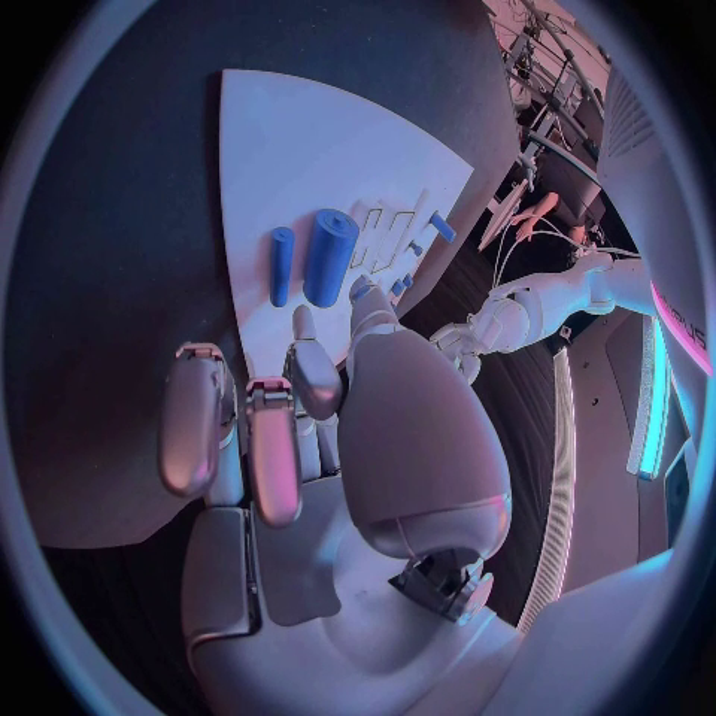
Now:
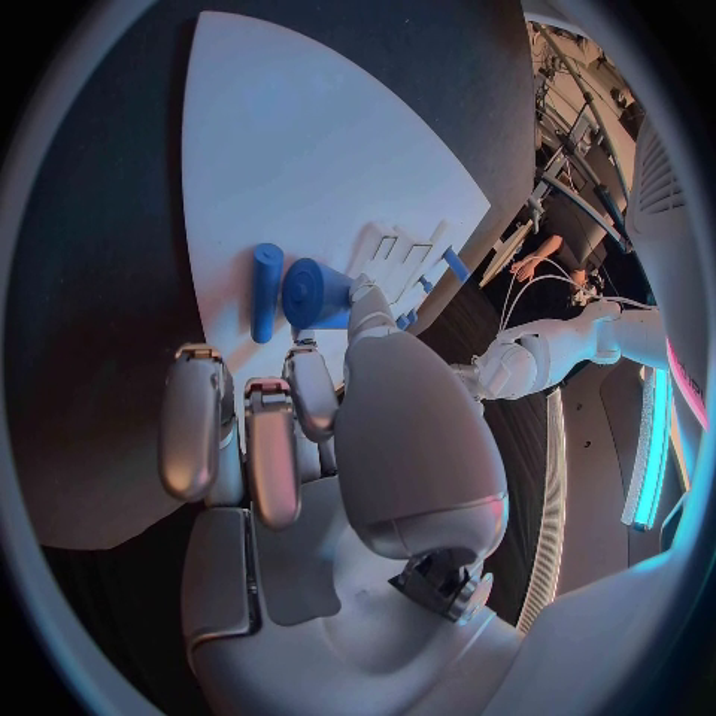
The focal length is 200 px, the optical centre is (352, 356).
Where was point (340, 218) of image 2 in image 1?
[334, 200]
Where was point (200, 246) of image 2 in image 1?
[232, 234]
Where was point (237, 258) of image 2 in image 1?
[261, 238]
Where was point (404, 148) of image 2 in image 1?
[380, 137]
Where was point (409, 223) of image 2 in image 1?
[392, 195]
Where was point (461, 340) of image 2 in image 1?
[464, 305]
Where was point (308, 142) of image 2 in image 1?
[304, 149]
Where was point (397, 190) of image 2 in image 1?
[378, 171]
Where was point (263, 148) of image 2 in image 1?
[273, 159]
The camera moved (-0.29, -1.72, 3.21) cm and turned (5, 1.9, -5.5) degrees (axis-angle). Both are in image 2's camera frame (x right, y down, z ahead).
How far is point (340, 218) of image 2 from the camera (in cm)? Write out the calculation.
Match in image 1: (334, 200)
Lens distortion: too large to triangulate
Estimated depth ~ 10.8 cm
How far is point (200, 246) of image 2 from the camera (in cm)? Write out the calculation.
Match in image 1: (232, 234)
Lens distortion: too large to triangulate
Estimated depth ~ 6.4 cm
